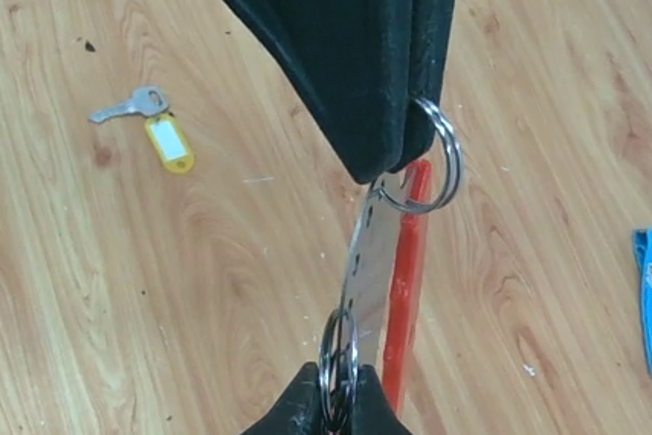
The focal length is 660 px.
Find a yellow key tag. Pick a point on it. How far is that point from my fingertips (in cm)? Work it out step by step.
Where the fingertips would meet: pixel (338, 378), depth ≈ 14.9 cm
Yellow key tag: pixel (162, 127), depth ≈ 45.8 cm
Ahead = object depth − fingertip depth = 45.8 − 14.9 = 30.9 cm
Right of the fingertips ≈ -13.5 cm
Down from the fingertips ≈ -13.4 cm
Total distance = √(ahead² + right² + down²) = √(30.9² + (-13.5)² + (-13.4)²) = 36.3 cm
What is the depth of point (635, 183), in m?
0.566
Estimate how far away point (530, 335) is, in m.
0.487
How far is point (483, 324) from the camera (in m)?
0.479
